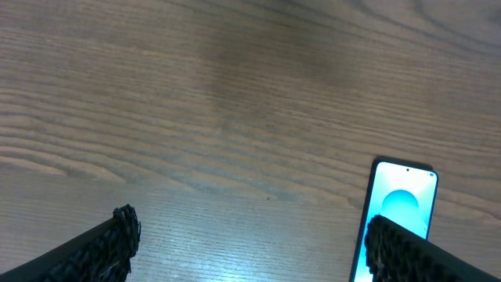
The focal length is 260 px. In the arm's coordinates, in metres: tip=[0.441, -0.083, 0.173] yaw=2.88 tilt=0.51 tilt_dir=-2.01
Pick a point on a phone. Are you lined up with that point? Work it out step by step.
Phone: at (401, 195)
Spot straight below the gripper: (234, 180)
Error right in the image ≈ 0.184 m
Error up in the image ≈ -0.014 m
Image right, in the arm's axes = (cos(yaw), sin(yaw)) = (cos(2.88), sin(2.88)) = (-0.966, 0.259)
Image up, in the arm's axes = (-sin(yaw), cos(yaw)) = (-0.259, -0.966)
Move = error right × image right + error up × image up = 0.184 × (-0.966, 0.259) + (-0.014) × (-0.259, -0.966) = (-0.174, 0.061) m
Goal = tip + move = (0.441, -0.083) + (-0.174, 0.061) = (0.267, -0.022) m
Length of the move = √((-0.174)² + 0.061²) = 0.184 m
Lined up (within 0.02 m)? 0.184 ≥ 0.02, so no
